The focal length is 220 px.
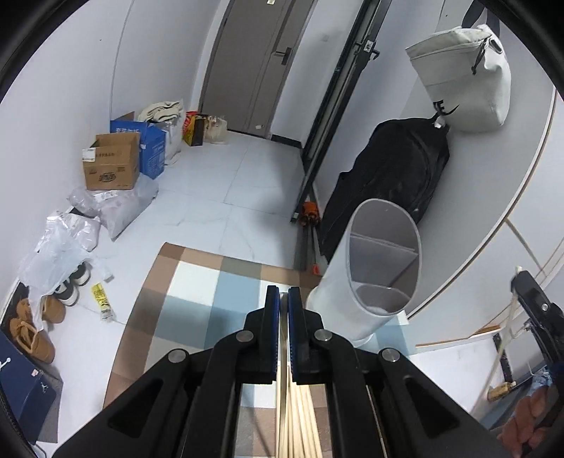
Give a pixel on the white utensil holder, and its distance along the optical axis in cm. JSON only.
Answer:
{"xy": [373, 278], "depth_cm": 26.1}

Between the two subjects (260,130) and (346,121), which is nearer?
(346,121)

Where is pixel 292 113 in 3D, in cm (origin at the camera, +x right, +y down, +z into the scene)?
(12.4, -135.9, 201.9)

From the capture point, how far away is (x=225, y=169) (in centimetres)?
140.8

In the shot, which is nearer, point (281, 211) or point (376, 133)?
point (376, 133)

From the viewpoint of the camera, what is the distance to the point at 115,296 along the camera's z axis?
575 mm

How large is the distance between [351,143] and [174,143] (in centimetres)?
108.9

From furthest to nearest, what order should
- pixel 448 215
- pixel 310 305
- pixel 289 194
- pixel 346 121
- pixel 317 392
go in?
1. pixel 289 194
2. pixel 346 121
3. pixel 448 215
4. pixel 310 305
5. pixel 317 392

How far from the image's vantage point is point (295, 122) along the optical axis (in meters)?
2.09

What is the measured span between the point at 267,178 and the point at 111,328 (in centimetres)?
130.7

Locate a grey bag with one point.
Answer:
[465,70]

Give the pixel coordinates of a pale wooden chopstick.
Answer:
(282, 394)

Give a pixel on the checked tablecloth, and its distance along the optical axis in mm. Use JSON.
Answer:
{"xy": [197, 302], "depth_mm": 261}

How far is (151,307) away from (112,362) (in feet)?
1.57

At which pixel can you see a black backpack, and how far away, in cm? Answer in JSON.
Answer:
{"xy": [391, 190], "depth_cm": 40.4}

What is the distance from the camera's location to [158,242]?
2.649ft

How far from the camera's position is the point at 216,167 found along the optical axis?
1.40m

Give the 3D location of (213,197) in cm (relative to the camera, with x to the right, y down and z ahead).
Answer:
(-37.5, -24.4, 114.2)

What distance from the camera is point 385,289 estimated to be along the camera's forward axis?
222 millimetres

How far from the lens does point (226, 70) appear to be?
5.470 ft

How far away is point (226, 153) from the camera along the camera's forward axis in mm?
1631

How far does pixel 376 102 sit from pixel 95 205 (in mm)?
1317
